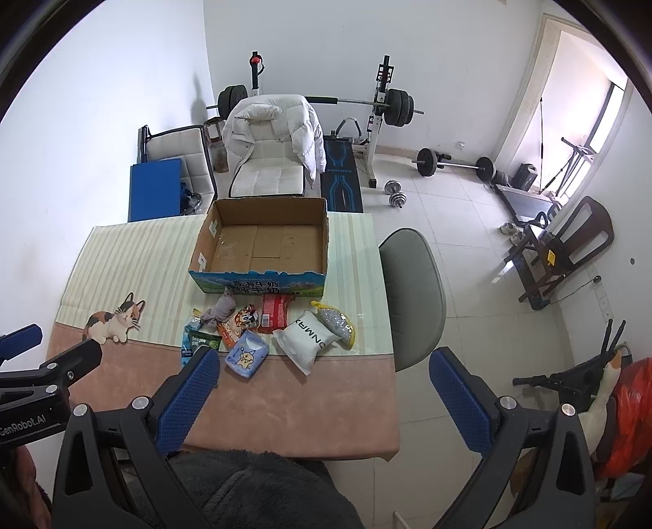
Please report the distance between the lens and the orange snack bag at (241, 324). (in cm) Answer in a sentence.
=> Relative to the camera, the orange snack bag at (241, 324) sits at a depth of 56.6 cm.
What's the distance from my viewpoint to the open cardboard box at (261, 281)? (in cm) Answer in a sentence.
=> The open cardboard box at (261, 281) has a depth from the camera of 57.7 cm.
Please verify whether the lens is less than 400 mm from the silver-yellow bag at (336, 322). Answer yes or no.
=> no
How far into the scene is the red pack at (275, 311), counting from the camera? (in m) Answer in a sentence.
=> From the lens, the red pack at (275, 311) is about 0.589 m away.
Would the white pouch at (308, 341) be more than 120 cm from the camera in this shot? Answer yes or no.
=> no
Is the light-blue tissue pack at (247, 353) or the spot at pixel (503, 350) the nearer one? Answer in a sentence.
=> Checking the light-blue tissue pack at (247, 353) against the spot at pixel (503, 350), the one with less depth is the light-blue tissue pack at (247, 353).
